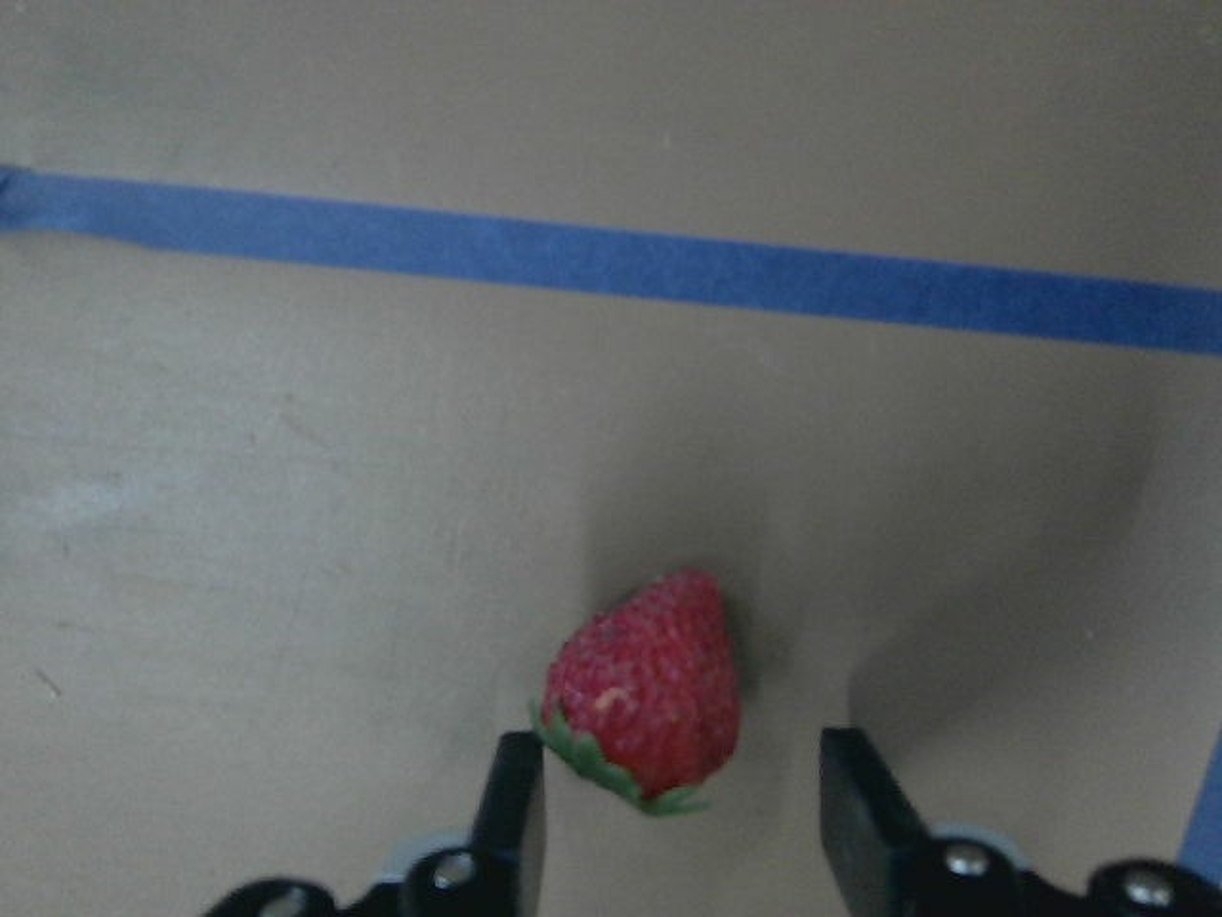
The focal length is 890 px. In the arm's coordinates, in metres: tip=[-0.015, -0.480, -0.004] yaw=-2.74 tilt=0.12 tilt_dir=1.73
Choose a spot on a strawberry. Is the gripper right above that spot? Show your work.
Strawberry: pixel (638, 711)
Going straight down, the gripper lands at: (681, 780)
Error right in the image ≈ -0.007 m
Error up in the image ≈ 0.026 m
Image right, in the arm's axes = (cos(yaw), sin(yaw)) = (cos(-2.74), sin(-2.74)) = (-0.920, -0.391)
Image up, in the arm's axes = (-sin(yaw), cos(yaw)) = (0.391, -0.920)
Move = error right × image right + error up × image up = -0.007 × (-0.920, -0.391) + 0.026 × (0.391, -0.920) = (0.017, -0.021) m
Goal = tip + move = (-0.015, -0.480) + (0.017, -0.021) = (0.002, -0.501) m
Length of the move = √(0.017² + (-0.021)²) = 0.027 m
Lined up (within 0.02 m)? 0.027 ≥ 0.02, so no
